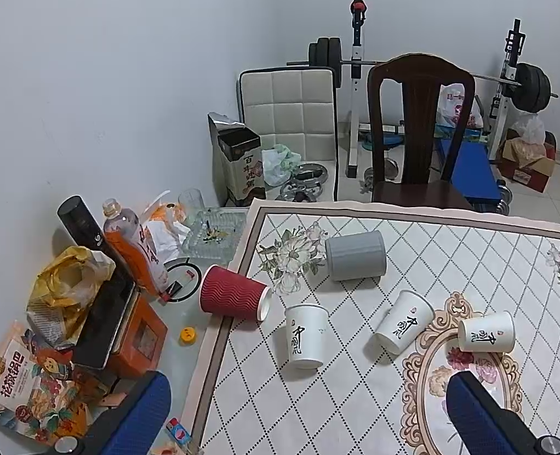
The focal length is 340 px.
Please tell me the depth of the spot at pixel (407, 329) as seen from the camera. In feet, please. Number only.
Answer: 1.6
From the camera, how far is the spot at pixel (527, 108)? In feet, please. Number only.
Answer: 5.3
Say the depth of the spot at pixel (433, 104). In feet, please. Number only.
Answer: 3.8
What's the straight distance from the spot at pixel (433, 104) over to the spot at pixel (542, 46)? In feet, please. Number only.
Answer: 5.1
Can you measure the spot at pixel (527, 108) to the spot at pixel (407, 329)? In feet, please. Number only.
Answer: 6.6
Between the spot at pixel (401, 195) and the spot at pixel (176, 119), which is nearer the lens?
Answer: spot at pixel (176, 119)
